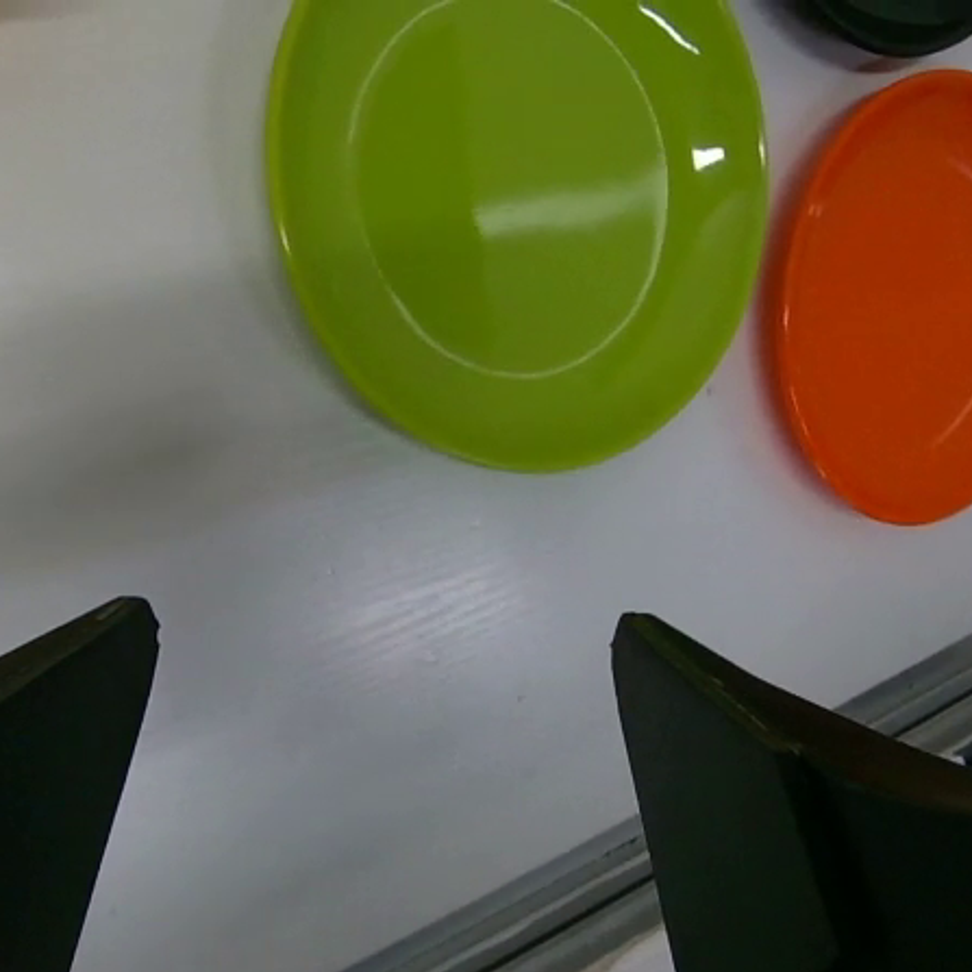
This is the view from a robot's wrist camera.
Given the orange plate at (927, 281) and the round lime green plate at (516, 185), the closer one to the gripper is the round lime green plate.
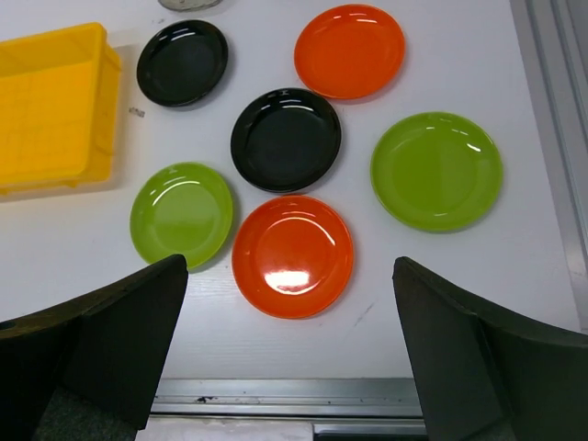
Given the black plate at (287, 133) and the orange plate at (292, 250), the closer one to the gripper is the orange plate.
